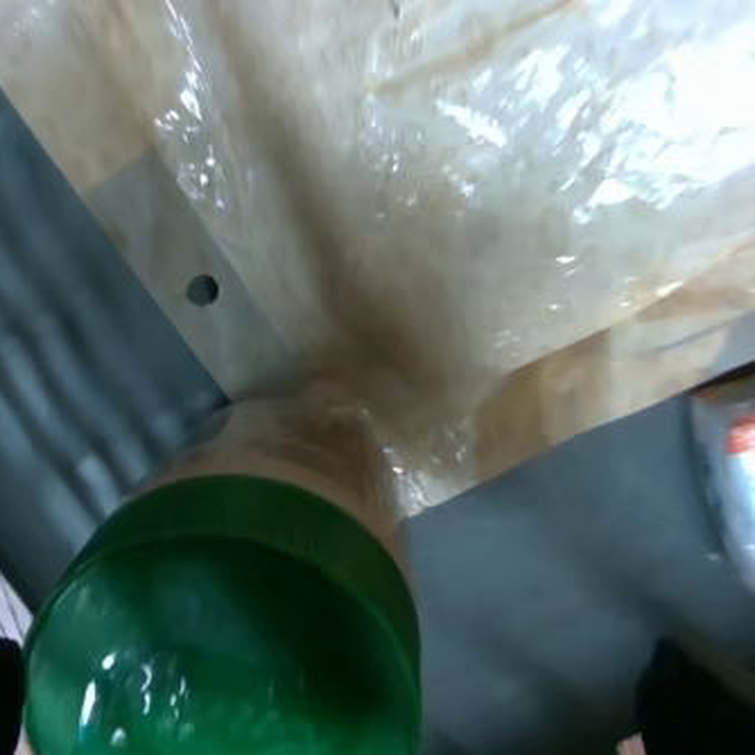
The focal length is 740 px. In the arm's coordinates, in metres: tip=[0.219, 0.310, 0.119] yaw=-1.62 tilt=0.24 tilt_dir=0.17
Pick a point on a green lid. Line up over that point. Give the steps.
Green lid: pixel (222, 656)
Spot straight below the gripper: (323, 621)
Error right in the picture: about -0.015 m
Error up in the picture: about -0.006 m
Picture right, in the arm's axes = (cos(yaw), sin(yaw)) = (cos(-1.62), sin(-1.62)) = (-0.049, -0.999)
Picture up, in the arm's axes = (-sin(yaw), cos(yaw)) = (0.999, -0.049)
Move = error right * picture right + error up * picture up = -0.015 * (-0.049, -0.999) + (-0.006) * (0.999, -0.049) = (-0.005, 0.015) m
New position = tip + move = (0.219, 0.310) + (-0.005, 0.015) = (0.214, 0.325) m
Distance to move = sqrt((-0.005)^2 + 0.015^2) = 0.016 m
Lined up already (within 0.02 m)? 0.016 < 0.02, so yes
